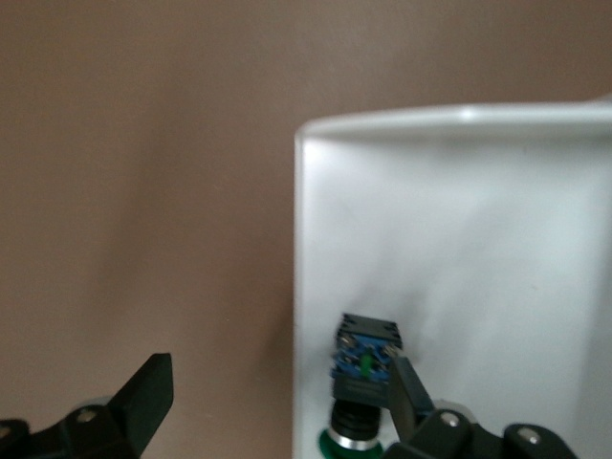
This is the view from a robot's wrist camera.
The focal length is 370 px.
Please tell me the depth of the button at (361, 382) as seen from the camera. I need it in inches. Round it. About 8 inches
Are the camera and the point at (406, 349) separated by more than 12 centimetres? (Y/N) Y
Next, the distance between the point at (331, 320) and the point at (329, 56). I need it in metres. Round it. About 0.19 metres
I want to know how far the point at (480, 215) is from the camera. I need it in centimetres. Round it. About 21 centimetres
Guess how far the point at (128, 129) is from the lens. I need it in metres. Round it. About 0.31 metres
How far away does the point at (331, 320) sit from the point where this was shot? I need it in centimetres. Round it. About 24 centimetres
